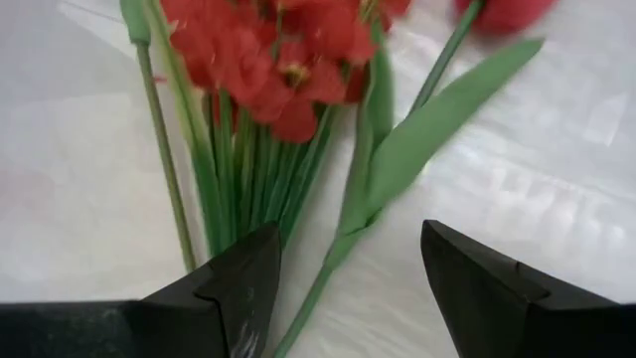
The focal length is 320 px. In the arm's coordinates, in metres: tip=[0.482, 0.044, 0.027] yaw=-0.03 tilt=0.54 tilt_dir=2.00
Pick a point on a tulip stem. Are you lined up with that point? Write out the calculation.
Tulip stem: pixel (359, 215)
Going straight down, the gripper lands at: (362, 232)
Error right in the image ≈ -0.001 m
Error up in the image ≈ 0.007 m
Image right, in the arm's axes = (cos(yaw), sin(yaw)) = (cos(-0.03), sin(-0.03)) = (1.000, -0.030)
Image up, in the arm's axes = (-sin(yaw), cos(yaw)) = (0.030, 1.000)
Move = error right · image right + error up · image up = -0.001 · (1.000, -0.030) + 0.007 · (0.030, 1.000) = (-0.001, 0.007) m
Target = tip + move = (0.482, 0.044) + (-0.001, 0.007) = (0.481, 0.051) m
Distance to move = √((-0.001)² + 0.007²) = 0.007 m
Lined up (within 0.02 m)? 0.007 < 0.02, so yes
